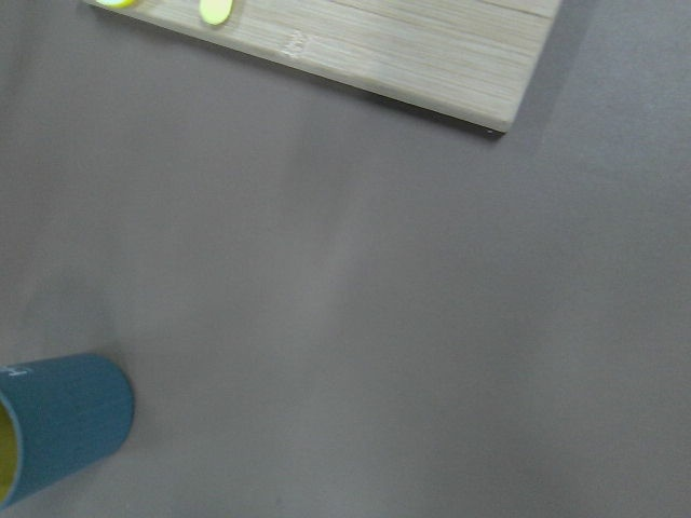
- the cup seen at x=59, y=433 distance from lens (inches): 11.3
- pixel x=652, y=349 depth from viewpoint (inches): 10.9
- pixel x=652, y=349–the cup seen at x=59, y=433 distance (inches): 13.4
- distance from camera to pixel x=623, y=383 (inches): 11.0
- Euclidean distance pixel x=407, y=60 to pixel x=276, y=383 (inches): 8.7
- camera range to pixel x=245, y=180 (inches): 13.4
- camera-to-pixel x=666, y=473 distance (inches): 10.8
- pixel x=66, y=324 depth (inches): 14.6
